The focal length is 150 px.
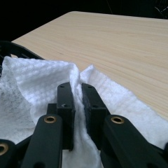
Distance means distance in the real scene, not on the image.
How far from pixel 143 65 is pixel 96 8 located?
46.15 inches

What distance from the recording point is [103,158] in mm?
73

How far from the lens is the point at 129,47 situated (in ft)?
1.133

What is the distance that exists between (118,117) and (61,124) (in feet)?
0.087

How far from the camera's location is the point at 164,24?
0.407 m

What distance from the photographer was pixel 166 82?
258 millimetres

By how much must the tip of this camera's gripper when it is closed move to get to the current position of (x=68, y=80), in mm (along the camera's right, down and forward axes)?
(-4, -9, 16)

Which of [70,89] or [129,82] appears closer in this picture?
[70,89]

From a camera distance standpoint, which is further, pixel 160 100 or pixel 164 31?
pixel 164 31

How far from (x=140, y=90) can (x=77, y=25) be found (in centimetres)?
32.6

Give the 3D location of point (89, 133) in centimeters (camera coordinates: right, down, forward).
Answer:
(0.3, 2.6, 8.1)

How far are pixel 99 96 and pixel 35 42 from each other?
408 millimetres

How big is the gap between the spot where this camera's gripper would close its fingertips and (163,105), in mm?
164

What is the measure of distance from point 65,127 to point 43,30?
0.494 metres

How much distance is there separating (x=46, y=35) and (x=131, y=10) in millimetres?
1180

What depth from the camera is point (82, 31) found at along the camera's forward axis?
0.449 meters

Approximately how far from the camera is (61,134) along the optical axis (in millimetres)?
60

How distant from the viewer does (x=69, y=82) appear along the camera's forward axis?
121 millimetres

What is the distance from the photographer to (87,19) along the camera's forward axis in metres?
0.510

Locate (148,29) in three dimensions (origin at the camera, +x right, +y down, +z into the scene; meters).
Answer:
(0.153, -0.134, 0.399)

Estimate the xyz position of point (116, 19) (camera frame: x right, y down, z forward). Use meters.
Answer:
(0.094, -0.190, 0.471)

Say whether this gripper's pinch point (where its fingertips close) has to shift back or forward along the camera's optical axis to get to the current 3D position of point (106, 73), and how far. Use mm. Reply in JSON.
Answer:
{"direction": "forward", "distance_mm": 179}

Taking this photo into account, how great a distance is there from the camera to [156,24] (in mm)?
409

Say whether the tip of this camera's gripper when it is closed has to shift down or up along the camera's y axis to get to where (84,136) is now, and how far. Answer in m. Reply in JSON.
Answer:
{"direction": "down", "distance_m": 0.021}

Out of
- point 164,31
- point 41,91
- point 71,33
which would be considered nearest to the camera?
point 41,91

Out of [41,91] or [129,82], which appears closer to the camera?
[41,91]

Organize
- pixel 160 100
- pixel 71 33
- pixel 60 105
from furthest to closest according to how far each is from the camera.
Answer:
pixel 71 33 > pixel 160 100 > pixel 60 105
